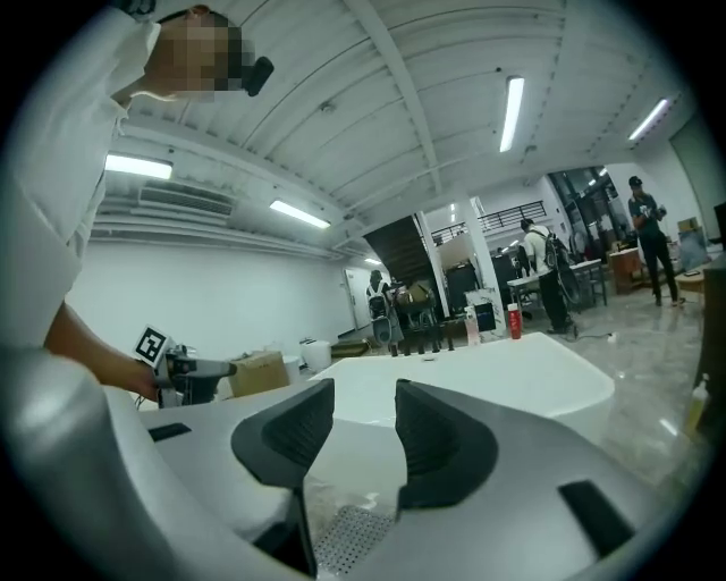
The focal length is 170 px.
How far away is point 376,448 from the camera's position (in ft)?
1.965

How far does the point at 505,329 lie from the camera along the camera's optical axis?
2.283 metres

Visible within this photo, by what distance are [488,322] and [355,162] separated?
3082mm

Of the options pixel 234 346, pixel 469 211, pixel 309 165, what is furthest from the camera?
pixel 469 211

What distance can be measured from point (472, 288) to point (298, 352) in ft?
12.280

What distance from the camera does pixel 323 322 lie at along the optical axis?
4.270m

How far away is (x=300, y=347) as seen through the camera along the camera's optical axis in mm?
3474

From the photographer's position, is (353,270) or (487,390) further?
(353,270)

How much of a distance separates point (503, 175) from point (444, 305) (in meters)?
2.972

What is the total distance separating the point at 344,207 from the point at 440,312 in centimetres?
284.3

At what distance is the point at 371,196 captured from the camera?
2.602 m

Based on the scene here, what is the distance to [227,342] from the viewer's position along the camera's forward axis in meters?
2.229

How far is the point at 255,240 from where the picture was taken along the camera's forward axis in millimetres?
2621

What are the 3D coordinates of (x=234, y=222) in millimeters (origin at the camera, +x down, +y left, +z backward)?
(-1234, 2255, -2441)

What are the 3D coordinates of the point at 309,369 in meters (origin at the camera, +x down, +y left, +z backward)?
(1.563, 1.136, -3.297)

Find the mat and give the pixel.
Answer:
(352, 536)

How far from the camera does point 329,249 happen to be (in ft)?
14.637

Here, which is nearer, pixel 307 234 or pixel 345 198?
pixel 345 198
